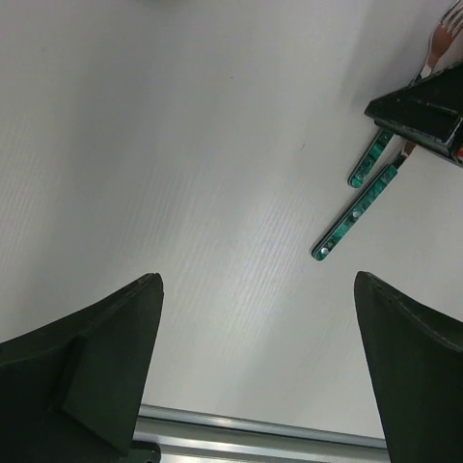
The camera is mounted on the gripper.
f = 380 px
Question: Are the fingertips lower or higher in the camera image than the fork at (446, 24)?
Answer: The fingertips are lower in the camera image.

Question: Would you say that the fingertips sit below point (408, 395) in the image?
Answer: No.

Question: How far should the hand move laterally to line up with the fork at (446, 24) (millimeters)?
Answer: 173 millimeters to the right or so.

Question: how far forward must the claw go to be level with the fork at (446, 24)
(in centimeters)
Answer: Close to 28.9 centimeters.

